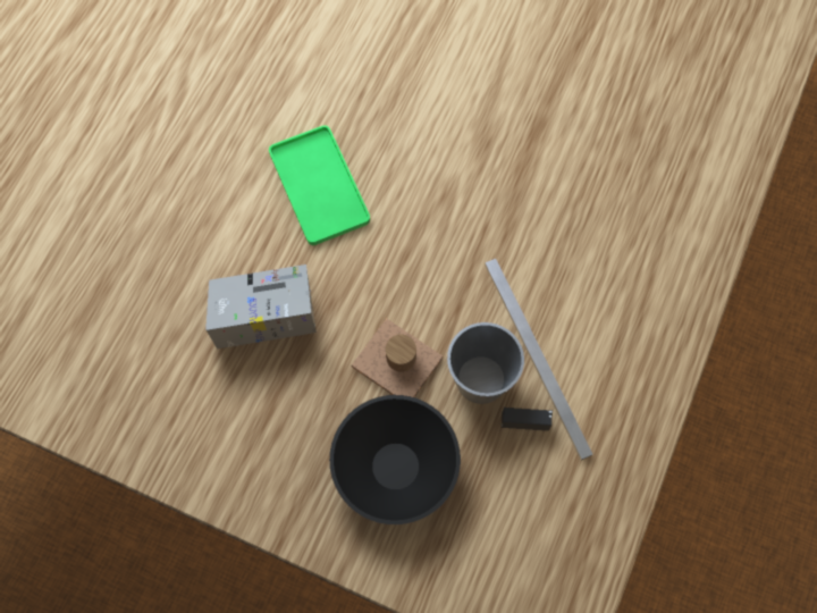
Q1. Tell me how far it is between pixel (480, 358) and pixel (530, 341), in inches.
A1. ~2.4 in

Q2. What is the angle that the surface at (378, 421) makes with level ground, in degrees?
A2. ~47 degrees

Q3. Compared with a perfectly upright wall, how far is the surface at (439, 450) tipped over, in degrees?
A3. ~43 degrees

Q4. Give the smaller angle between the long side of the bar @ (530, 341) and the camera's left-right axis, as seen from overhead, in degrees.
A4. ~67 degrees

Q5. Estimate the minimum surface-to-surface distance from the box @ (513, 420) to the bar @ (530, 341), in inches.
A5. ~0.4 in

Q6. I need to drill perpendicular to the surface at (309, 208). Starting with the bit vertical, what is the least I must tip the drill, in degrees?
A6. ~0 degrees

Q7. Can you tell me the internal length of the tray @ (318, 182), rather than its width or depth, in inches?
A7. ~5.4 in

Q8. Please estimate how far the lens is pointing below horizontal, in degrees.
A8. ~70 degrees

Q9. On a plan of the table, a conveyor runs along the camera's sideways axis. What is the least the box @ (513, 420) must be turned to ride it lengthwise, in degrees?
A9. ~4 degrees

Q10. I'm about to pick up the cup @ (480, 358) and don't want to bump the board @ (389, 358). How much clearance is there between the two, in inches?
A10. ~0.8 in

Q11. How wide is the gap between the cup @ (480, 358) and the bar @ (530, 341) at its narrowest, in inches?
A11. ~1.3 in

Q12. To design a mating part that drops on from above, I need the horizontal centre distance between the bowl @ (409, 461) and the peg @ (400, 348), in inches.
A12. ~4.9 in

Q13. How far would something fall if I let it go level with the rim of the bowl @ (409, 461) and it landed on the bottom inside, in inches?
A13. ~1.7 in

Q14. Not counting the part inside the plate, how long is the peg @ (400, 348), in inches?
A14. ~1.2 in

